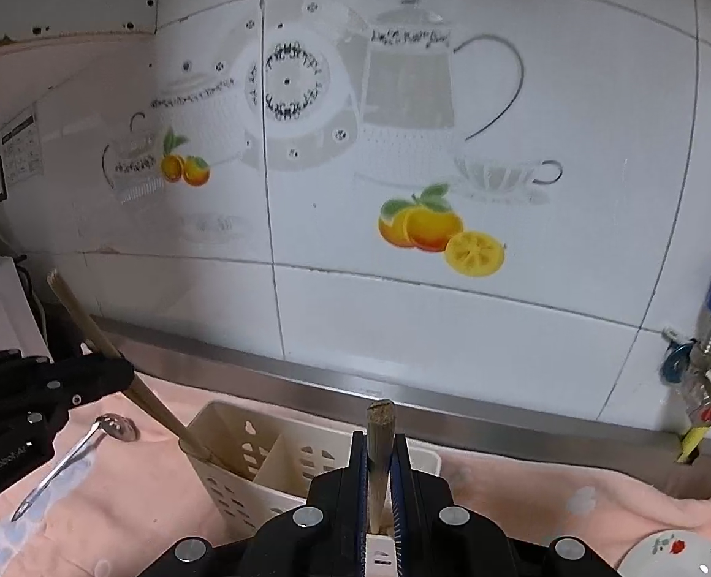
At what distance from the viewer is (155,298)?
42.1cm

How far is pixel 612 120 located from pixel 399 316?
23.6 cm

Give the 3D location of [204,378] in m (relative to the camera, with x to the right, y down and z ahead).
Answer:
(-0.178, 0.100, 0.408)

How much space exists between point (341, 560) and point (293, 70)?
11.92 inches

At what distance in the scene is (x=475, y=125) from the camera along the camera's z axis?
236mm

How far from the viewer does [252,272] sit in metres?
0.355

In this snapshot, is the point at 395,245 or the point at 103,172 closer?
the point at 395,245

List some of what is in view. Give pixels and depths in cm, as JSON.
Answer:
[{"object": "slotted metal spoon", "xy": [119, 427], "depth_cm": 40.0}]

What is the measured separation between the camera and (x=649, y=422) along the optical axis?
0.275 m

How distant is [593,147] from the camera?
0.212 metres

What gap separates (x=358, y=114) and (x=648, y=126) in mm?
211

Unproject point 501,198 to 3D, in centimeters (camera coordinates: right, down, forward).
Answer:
(10.3, -6.7, 25.3)

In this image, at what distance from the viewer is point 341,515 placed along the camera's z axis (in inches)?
2.90

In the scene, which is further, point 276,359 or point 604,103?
point 276,359

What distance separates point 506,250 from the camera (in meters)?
0.268

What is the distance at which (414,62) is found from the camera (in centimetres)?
23.0

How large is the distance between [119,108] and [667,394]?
2.048 feet

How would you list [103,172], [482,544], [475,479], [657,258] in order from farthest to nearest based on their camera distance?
[103,172] → [475,479] → [657,258] → [482,544]
